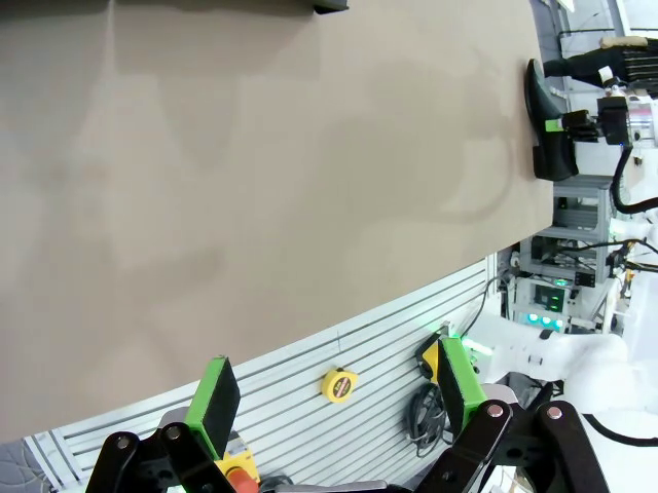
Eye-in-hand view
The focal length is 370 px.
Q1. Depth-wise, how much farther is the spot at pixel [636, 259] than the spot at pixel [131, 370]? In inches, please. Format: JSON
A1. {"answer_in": 81.9}

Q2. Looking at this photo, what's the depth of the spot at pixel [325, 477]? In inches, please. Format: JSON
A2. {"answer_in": 26.5}

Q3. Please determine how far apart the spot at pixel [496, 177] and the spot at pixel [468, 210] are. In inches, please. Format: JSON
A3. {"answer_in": 4.4}

